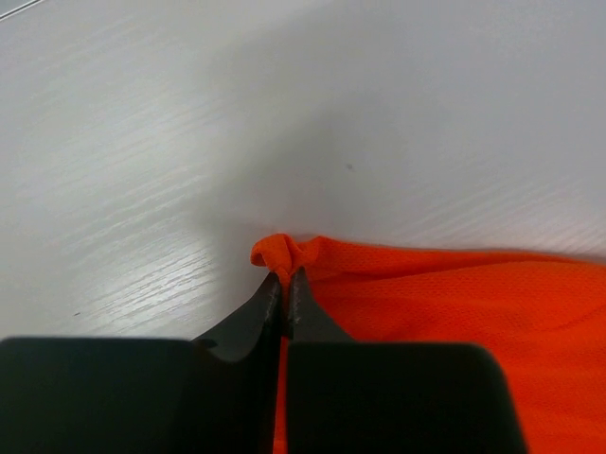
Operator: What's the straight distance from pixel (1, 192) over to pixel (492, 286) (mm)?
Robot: 200 millimetres or so.
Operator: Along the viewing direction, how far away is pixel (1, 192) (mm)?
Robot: That's 142 millimetres.
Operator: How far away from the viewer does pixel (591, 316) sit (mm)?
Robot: It's roughly 161 millimetres from the lens.
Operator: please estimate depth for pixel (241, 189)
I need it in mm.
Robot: 151 millimetres, roughly.
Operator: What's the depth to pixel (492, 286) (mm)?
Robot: 155 millimetres, roughly.
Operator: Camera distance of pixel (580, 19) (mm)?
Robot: That's 157 millimetres.
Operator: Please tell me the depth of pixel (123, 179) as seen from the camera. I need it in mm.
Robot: Somewhere near 146 millimetres.
